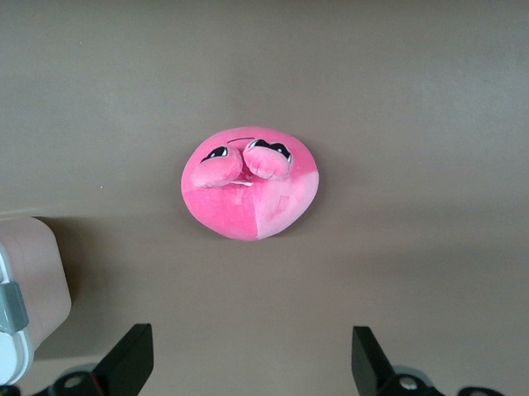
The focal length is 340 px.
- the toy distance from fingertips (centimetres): 25.5
